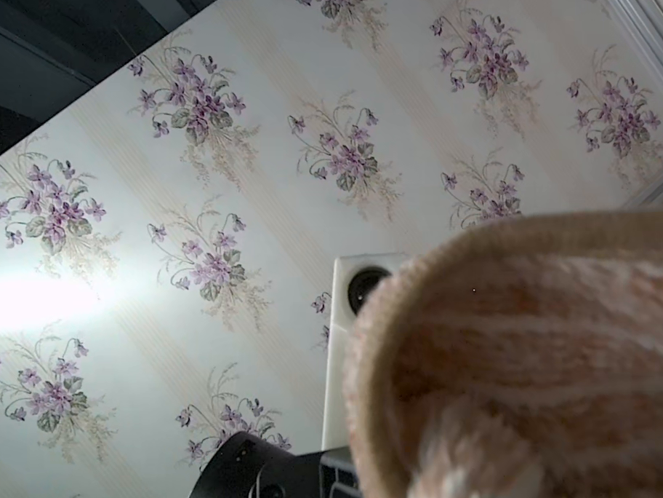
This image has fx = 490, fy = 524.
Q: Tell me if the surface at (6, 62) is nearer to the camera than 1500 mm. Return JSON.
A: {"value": false}
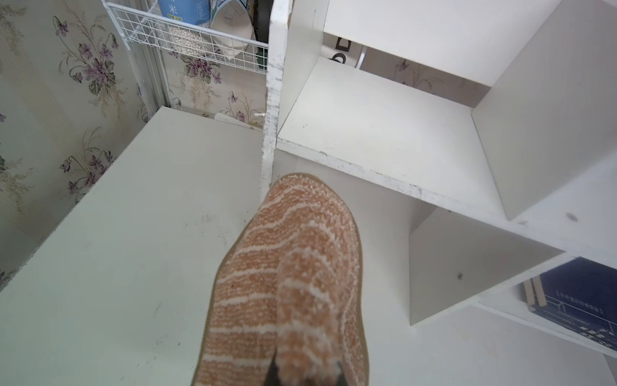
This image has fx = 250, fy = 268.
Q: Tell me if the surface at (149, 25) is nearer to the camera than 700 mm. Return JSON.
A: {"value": true}
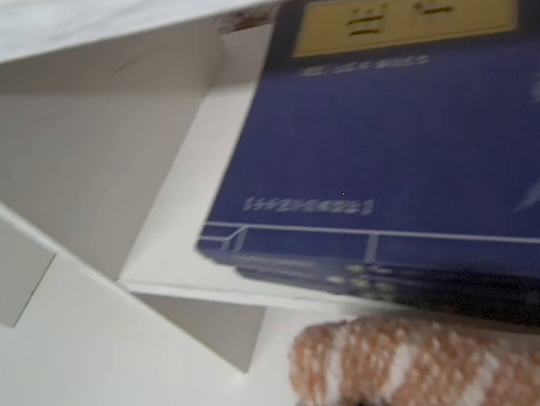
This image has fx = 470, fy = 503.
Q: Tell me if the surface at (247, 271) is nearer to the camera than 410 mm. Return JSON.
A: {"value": true}
